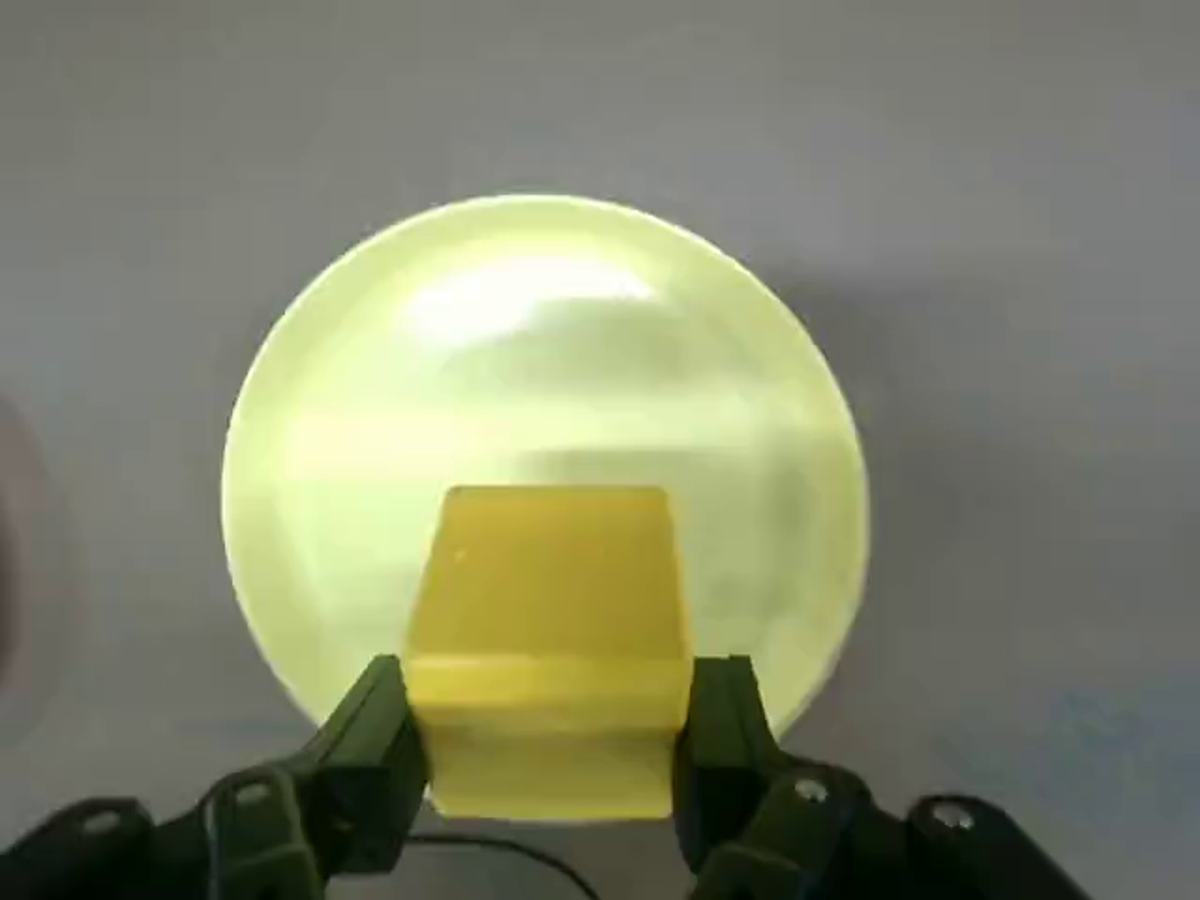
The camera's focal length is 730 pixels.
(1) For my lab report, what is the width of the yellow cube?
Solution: 1.8 in
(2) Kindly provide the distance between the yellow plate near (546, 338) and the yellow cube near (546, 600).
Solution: 4.1 in
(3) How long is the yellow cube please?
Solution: 2.6 in
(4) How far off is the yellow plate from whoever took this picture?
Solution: 8.4 in
